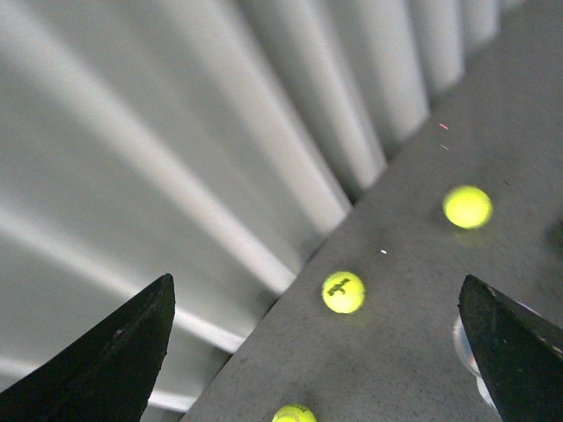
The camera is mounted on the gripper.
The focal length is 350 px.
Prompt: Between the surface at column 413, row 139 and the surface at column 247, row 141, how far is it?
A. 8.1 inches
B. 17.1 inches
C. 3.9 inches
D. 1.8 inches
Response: B

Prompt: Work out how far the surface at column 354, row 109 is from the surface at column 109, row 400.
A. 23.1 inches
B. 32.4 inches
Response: A

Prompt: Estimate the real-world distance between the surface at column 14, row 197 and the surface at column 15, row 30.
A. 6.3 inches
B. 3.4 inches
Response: A

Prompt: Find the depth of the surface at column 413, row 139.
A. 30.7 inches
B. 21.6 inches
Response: A

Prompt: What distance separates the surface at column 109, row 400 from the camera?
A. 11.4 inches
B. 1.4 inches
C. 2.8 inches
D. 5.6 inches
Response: C

